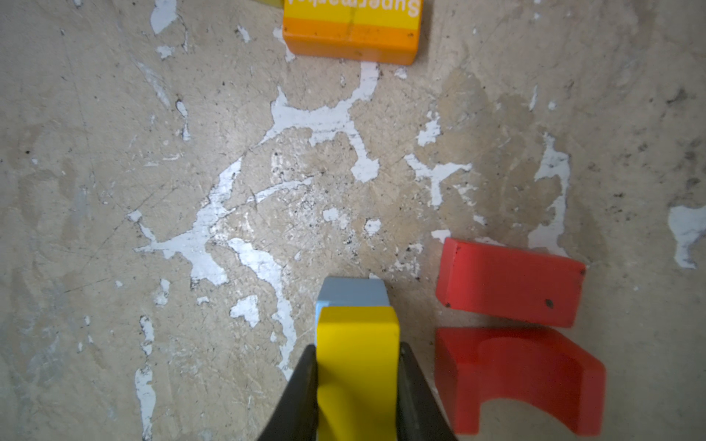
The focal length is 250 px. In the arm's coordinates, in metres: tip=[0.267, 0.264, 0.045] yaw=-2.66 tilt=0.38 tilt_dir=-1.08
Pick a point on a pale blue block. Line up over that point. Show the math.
Pale blue block: at (350, 292)
Spot straight below the gripper: (349, 360)
Error right in the picture ≈ 0.000 m
Error up in the picture ≈ 0.019 m
Picture right, in the arm's axes = (cos(yaw), sin(yaw)) = (cos(-2.66), sin(-2.66)) = (-0.886, -0.463)
Picture up, in the arm's axes = (-sin(yaw), cos(yaw)) = (0.463, -0.886)
Move = error right × picture right + error up × picture up = 0.000 × (-0.886, -0.463) + 0.019 × (0.463, -0.886) = (0.009, -0.017) m
Target = tip + move = (0.267, 0.264) + (0.009, -0.017) = (0.276, 0.247) m
Distance to move = √(0.009² + (-0.017)²) = 0.019 m
Lined up before moving (within 0.02 m)? 0.019 < 0.02, so yes
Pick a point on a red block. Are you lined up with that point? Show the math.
Red block: at (510, 280)
Spot straight below the gripper: (349, 360)
Error right in the picture ≈ 0.072 m
Error up in the picture ≈ 0.022 m
Picture right, in the arm's axes = (cos(yaw), sin(yaw)) = (cos(-2.66), sin(-2.66)) = (-0.886, -0.463)
Picture up, in the arm's axes = (-sin(yaw), cos(yaw)) = (0.463, -0.886)
Move = error right × picture right + error up × picture up = 0.072 × (-0.886, -0.463) + 0.022 × (0.463, -0.886) = (-0.054, -0.053) m
Target = tip + move = (0.267, 0.264) + (-0.054, -0.053) = (0.213, 0.211) m
Distance to move = √((-0.054)² + (-0.053)²) = 0.076 m
Lined up (within 0.02 m)? 0.076 ≥ 0.02, so no
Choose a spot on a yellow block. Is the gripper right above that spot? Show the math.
Yellow block: at (357, 332)
Spot straight below the gripper: (349, 360)
Error right in the picture ≈ 0.003 m
Error up in the picture ≈ 0.016 m
Picture right, in the arm's axes = (cos(yaw), sin(yaw)) = (cos(-2.66), sin(-2.66)) = (-0.886, -0.463)
Picture up, in the arm's axes = (-sin(yaw), cos(yaw)) = (0.463, -0.886)
Move = error right × picture right + error up × picture up = 0.003 × (-0.886, -0.463) + 0.016 × (0.463, -0.886) = (0.005, -0.016) m
Target = tip + move = (0.267, 0.264) + (0.005, -0.016) = (0.272, 0.248) m
Distance to move = √(0.005² + (-0.016)²) = 0.017 m
Lined up (within 0.02 m)? 0.017 < 0.02, so yes
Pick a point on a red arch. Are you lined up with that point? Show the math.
Red arch: at (516, 366)
Spot straight below the gripper: (349, 360)
Error right in the picture ≈ 0.079 m
Error up in the picture ≈ -0.018 m
Picture right, in the arm's axes = (cos(yaw), sin(yaw)) = (cos(-2.66), sin(-2.66)) = (-0.886, -0.463)
Picture up, in the arm's axes = (-sin(yaw), cos(yaw)) = (0.463, -0.886)
Move = error right × picture right + error up × picture up = 0.079 × (-0.886, -0.463) + (-0.018) × (0.463, -0.886) = (-0.078, -0.021) m
Target = tip + move = (0.267, 0.264) + (-0.078, -0.021) = (0.189, 0.243) m
Distance to move = √((-0.078)² + (-0.021)²) = 0.081 m
Lined up (within 0.02 m)? 0.081 ≥ 0.02, so no
